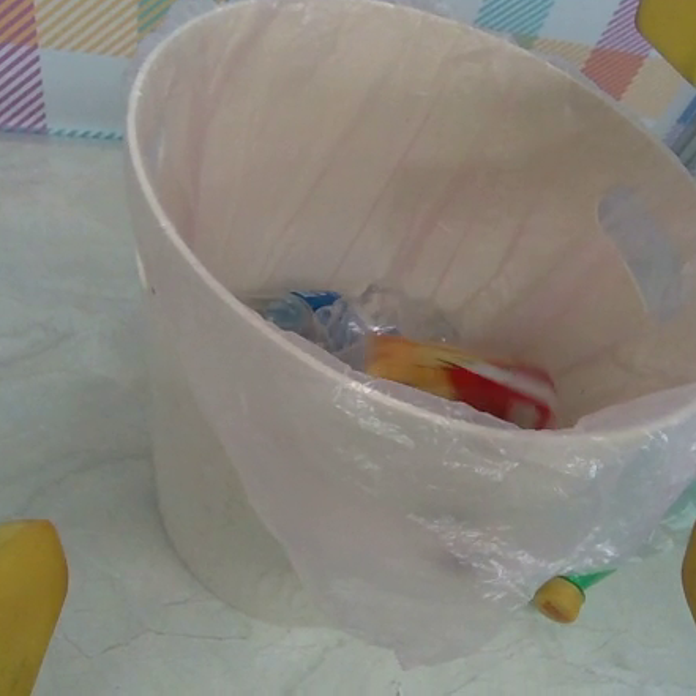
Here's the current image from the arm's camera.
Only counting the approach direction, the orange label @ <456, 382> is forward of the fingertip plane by 177 mm.
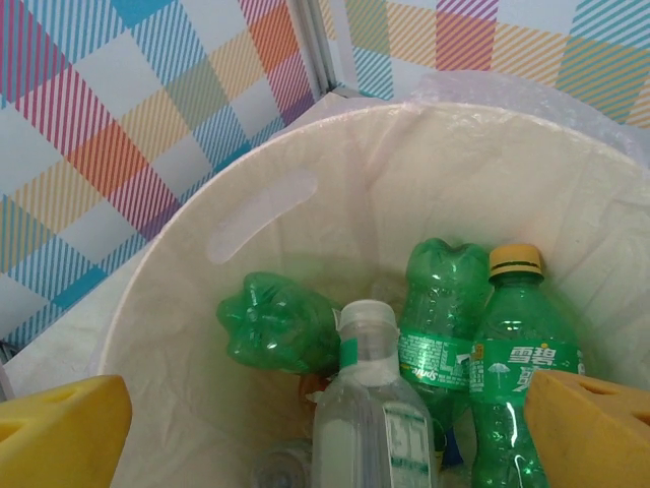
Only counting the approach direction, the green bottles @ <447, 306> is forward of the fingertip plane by 156 mm.
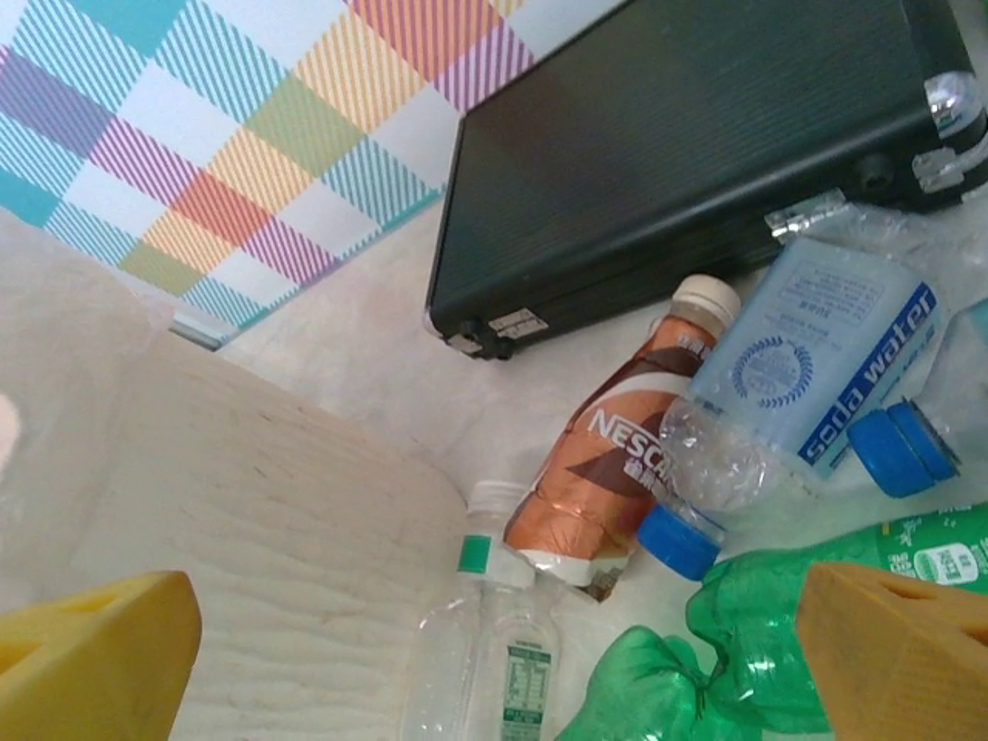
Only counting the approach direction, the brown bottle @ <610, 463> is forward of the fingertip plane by 151 mm.
